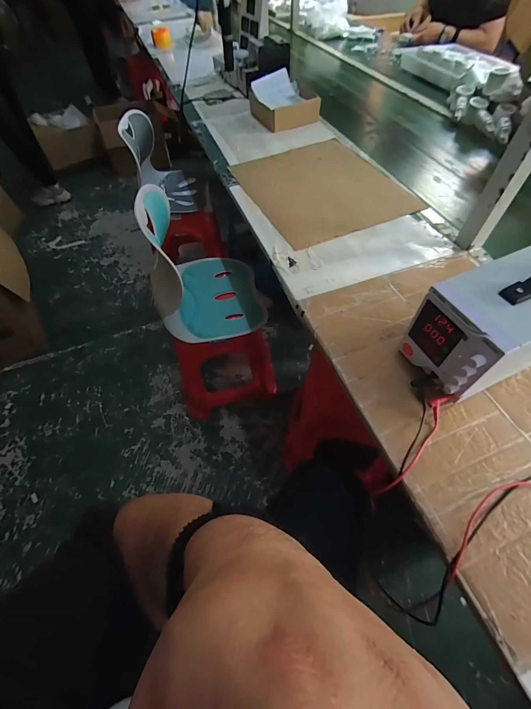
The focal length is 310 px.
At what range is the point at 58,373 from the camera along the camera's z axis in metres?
1.391

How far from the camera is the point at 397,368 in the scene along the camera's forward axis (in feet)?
1.687

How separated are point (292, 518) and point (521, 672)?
0.394 meters

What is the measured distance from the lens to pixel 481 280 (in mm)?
412

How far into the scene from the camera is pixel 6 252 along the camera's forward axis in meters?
1.332

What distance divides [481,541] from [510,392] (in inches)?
9.19

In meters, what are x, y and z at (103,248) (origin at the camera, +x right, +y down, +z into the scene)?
(-1.015, -0.664, 1.930)

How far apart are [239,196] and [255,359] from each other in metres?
0.522

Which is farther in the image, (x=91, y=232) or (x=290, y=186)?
(x=91, y=232)

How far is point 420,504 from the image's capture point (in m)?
0.402

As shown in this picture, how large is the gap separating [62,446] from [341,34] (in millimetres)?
2514

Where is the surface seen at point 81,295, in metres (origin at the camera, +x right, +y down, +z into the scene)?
(-1.008, -0.324, 1.682)

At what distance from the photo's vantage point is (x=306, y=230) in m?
0.733

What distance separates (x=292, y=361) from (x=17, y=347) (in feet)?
4.173

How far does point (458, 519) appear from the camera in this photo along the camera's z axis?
1.284ft

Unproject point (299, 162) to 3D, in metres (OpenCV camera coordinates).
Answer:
(0.103, -0.573, 0.919)

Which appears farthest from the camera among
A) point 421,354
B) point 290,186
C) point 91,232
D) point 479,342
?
point 91,232

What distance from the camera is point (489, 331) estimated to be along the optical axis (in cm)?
37.0

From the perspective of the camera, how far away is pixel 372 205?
77.3 centimetres

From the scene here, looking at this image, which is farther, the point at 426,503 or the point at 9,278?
the point at 9,278

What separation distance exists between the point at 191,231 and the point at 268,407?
82.8 centimetres

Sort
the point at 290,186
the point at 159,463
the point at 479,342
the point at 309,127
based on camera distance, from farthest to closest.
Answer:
the point at 159,463, the point at 309,127, the point at 290,186, the point at 479,342
